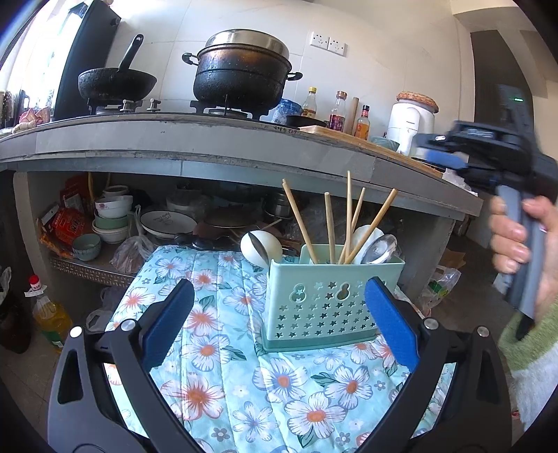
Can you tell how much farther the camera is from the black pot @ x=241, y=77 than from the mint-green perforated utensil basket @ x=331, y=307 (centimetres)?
18 cm
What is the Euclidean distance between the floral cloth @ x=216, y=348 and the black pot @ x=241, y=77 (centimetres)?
56 cm
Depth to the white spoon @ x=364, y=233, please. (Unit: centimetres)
24 cm
